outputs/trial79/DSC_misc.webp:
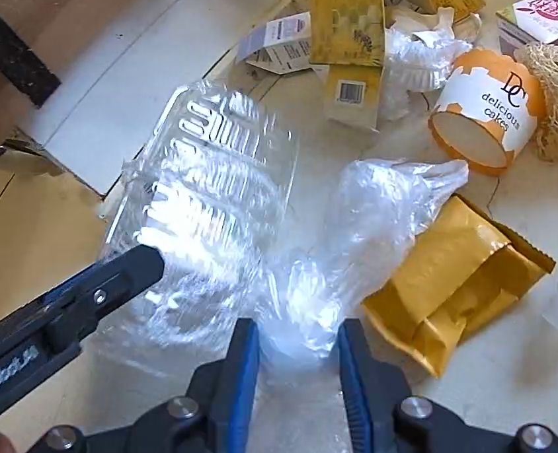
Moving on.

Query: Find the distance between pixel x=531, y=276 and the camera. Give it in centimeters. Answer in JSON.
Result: {"answer_cm": 15.5}
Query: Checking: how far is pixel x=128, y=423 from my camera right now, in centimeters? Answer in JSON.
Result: {"answer_cm": 23.6}
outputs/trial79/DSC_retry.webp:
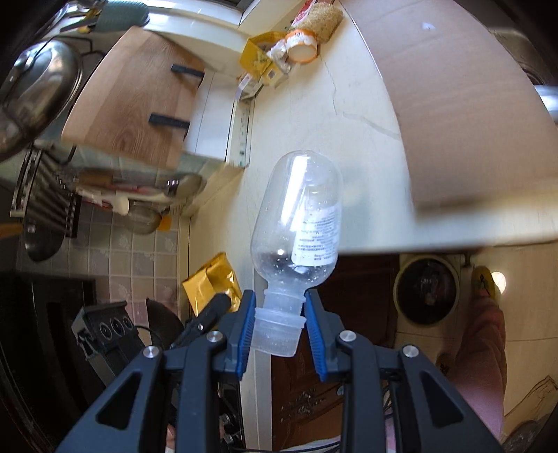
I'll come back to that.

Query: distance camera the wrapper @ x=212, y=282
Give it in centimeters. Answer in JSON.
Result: {"answer_cm": 19.7}
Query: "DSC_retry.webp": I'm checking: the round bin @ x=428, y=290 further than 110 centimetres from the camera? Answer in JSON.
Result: {"answer": false}
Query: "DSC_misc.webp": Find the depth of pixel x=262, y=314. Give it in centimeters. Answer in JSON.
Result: {"answer_cm": 12.8}
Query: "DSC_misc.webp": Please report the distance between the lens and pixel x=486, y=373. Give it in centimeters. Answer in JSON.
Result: {"answer_cm": 15.6}
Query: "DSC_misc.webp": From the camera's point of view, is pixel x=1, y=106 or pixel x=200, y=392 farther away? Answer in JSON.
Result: {"answer": "pixel x=1, y=106"}
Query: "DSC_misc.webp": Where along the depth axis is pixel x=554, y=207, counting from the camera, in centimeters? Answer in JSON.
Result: {"answer_cm": 17.5}
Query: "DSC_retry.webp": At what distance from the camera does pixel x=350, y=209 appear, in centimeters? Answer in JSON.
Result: {"answer_cm": 21.6}
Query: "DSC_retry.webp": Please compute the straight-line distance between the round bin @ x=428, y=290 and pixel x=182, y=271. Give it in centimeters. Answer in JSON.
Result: {"answer_cm": 99.9}
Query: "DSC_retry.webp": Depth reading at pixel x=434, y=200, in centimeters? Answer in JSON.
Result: {"answer_cm": 13.7}
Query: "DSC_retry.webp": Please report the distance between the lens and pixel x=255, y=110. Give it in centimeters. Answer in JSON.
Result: {"answer_cm": 43.1}
